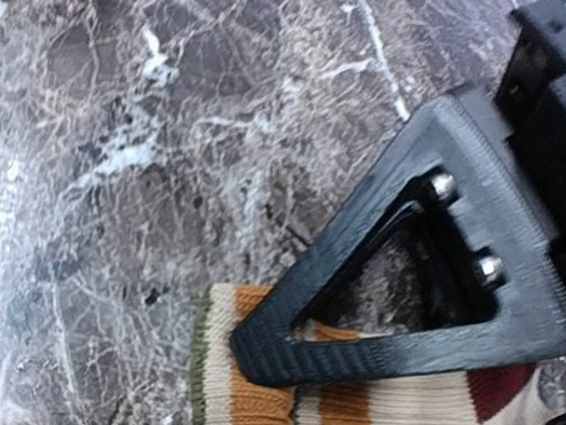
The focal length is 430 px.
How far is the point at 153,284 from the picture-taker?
0.12m

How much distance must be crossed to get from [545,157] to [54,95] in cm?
14.3

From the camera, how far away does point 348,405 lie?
11.2cm

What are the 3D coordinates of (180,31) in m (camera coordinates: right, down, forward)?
(-0.040, -0.074, 0.160)

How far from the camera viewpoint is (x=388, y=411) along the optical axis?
4.57 inches

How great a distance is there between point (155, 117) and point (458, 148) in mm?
97

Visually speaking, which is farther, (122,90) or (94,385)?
(122,90)

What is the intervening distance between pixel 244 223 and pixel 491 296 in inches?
3.06

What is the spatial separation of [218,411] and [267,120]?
103 mm

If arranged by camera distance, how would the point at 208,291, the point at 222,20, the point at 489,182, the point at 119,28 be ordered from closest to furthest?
the point at 489,182 → the point at 208,291 → the point at 119,28 → the point at 222,20

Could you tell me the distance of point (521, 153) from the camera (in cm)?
8.4

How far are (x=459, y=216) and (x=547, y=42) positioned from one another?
42 millimetres

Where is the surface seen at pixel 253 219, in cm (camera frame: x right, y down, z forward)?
(-0.9, 0.2, 13.6)

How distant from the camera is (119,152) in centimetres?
12.8

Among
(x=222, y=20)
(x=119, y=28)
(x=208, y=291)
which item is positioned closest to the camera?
(x=208, y=291)

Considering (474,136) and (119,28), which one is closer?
(474,136)

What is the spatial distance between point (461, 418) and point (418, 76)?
0.16 metres

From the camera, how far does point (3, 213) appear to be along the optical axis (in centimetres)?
10.5

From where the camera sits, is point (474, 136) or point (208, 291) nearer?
point (474, 136)

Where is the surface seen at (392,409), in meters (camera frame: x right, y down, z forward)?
(0.034, 0.058, 0.117)

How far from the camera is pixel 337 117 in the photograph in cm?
17.1

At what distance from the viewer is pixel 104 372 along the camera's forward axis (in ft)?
0.33

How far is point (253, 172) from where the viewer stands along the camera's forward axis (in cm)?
14.4
